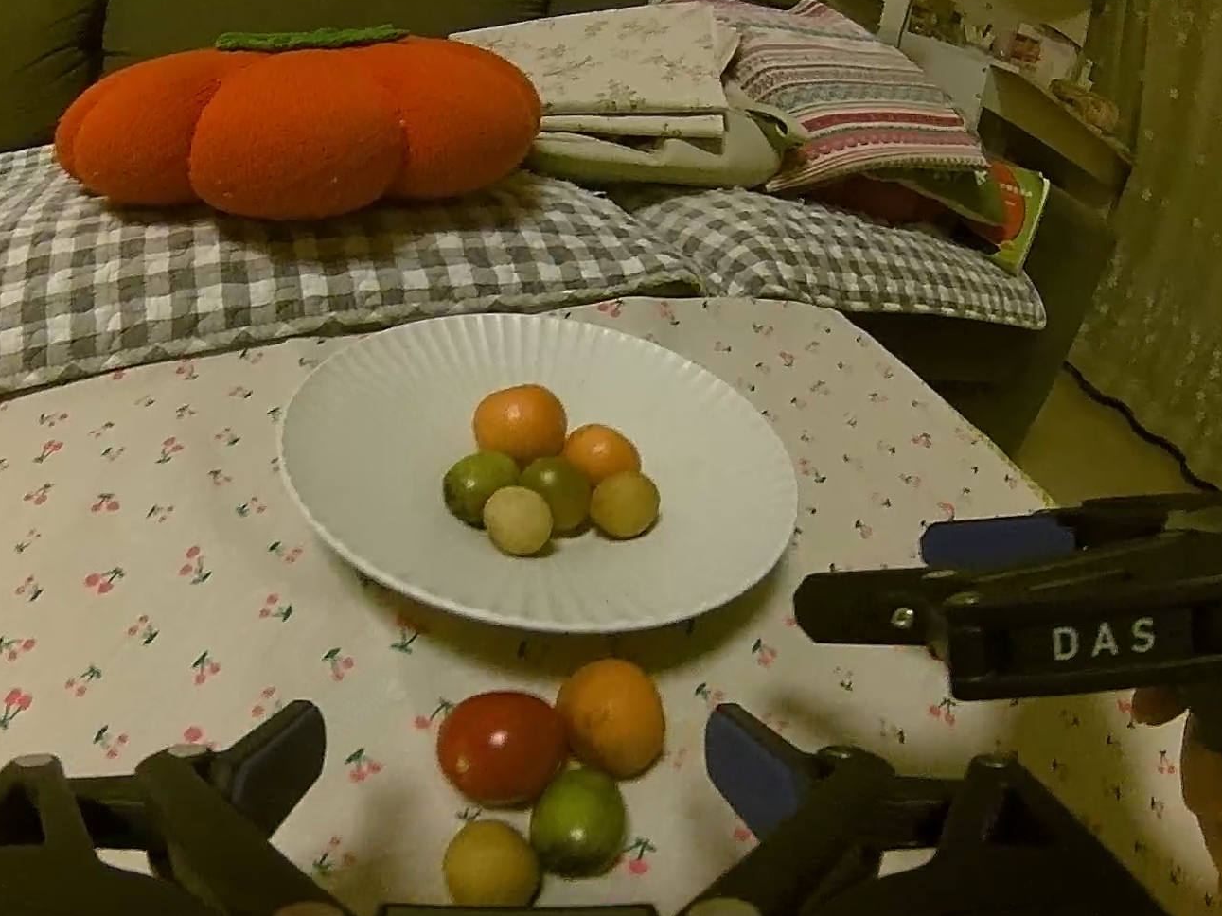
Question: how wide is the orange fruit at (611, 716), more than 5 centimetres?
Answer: no

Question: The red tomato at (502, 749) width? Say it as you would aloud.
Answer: three centimetres

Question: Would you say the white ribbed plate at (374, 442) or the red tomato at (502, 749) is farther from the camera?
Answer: the white ribbed plate

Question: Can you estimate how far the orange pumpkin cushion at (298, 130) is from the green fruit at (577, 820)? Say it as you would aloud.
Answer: thirty-seven centimetres

